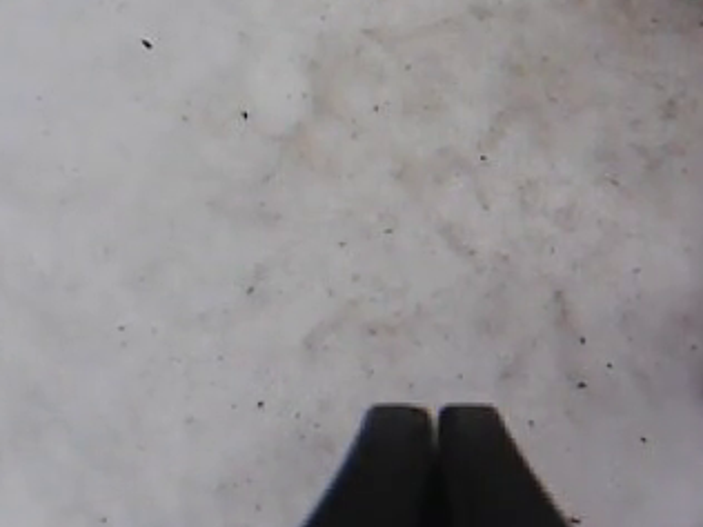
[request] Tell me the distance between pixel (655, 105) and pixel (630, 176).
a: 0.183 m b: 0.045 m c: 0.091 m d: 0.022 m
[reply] d: 0.022 m
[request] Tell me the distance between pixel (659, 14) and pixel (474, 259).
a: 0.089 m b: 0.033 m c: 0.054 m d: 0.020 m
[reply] a: 0.089 m
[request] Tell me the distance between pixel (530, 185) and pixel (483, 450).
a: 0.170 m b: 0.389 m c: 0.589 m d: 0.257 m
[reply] a: 0.170 m
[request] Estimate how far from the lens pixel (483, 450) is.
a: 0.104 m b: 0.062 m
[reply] a: 0.104 m
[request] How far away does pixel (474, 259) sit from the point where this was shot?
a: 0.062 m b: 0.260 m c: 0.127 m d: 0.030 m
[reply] b: 0.260 m
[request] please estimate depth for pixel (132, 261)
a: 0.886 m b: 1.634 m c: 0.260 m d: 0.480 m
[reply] c: 0.260 m
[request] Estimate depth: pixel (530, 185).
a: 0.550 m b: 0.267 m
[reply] b: 0.267 m
